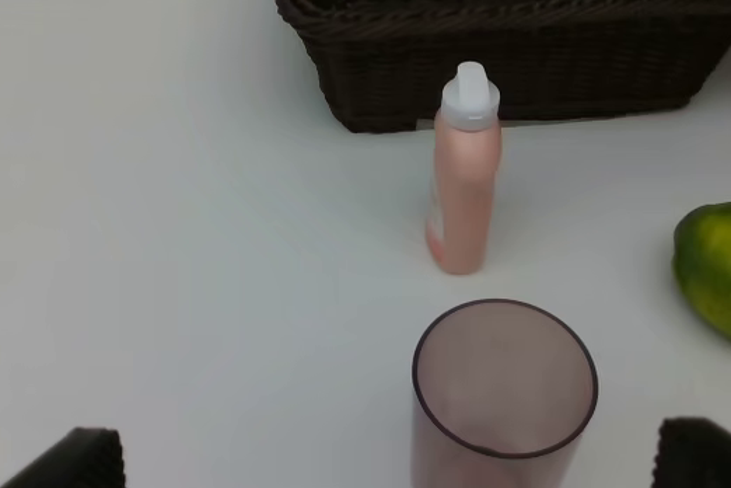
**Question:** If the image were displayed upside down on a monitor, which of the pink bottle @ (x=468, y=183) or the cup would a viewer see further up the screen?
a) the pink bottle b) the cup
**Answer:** b

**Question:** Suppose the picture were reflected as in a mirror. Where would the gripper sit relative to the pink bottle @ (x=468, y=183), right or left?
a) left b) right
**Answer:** b

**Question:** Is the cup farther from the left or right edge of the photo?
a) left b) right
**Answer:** a

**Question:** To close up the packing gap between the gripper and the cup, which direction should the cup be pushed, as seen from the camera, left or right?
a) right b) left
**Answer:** b

